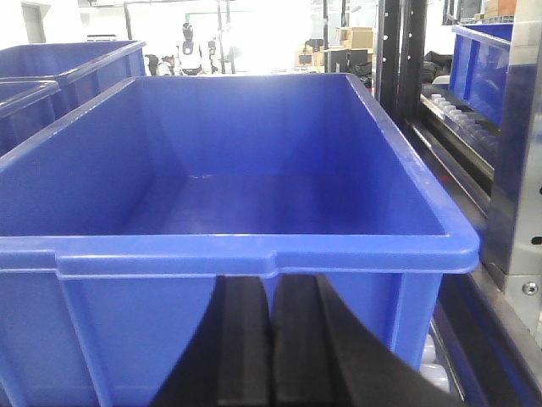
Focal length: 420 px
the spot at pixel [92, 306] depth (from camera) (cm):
26.5
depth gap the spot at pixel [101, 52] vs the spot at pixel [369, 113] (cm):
59.8
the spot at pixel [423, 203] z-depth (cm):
28.3
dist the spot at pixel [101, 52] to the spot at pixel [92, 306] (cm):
94.6
